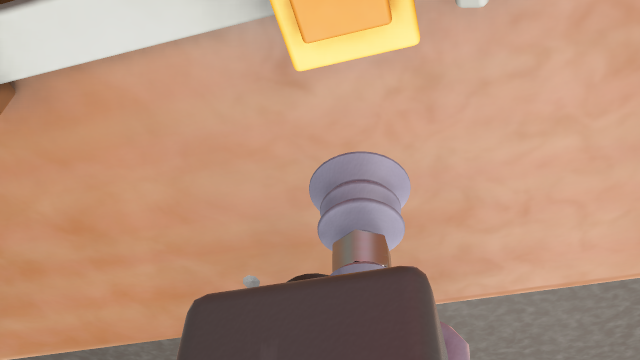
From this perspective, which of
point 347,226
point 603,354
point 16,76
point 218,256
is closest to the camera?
point 347,226

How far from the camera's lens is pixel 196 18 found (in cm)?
25.7

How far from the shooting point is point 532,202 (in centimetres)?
35.4

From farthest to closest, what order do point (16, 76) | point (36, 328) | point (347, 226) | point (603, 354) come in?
point (603, 354) > point (36, 328) > point (16, 76) > point (347, 226)

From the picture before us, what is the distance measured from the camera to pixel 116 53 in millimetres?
271

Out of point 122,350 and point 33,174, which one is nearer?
point 33,174

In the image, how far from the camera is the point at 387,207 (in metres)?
0.120

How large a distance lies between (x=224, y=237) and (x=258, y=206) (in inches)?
1.66

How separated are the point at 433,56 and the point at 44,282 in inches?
13.54

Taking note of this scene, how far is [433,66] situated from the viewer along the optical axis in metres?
0.285

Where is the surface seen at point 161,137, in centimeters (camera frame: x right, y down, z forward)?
(-9.4, -2.5, 32.4)

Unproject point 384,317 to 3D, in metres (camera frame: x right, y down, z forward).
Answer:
(0.007, 0.015, 0.061)

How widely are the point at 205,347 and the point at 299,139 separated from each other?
261 millimetres

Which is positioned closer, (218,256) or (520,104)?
(520,104)

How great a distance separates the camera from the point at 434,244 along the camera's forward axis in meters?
0.386

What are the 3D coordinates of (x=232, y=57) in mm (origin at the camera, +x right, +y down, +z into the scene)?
(-45, -64, 285)

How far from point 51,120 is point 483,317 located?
2.070 metres

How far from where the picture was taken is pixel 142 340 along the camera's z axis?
1.618ft

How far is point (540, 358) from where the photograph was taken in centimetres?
235.3

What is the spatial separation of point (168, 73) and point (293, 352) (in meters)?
0.255

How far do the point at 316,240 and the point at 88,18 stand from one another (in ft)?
0.672

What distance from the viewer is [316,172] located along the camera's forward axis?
5.14 inches
